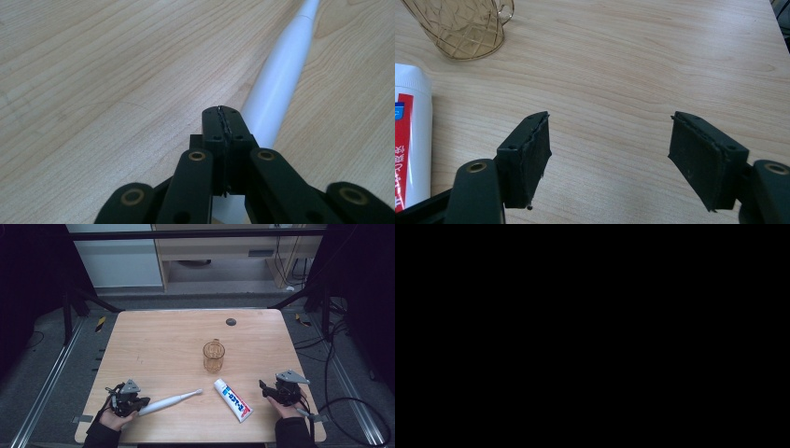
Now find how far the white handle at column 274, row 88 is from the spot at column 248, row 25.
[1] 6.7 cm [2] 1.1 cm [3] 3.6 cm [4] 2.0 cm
1

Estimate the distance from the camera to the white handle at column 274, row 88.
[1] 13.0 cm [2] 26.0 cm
1

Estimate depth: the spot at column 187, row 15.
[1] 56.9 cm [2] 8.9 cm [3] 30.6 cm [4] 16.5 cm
4

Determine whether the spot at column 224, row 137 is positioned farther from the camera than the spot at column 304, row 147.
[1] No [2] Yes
1

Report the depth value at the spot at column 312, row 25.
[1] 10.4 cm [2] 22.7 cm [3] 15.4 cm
3

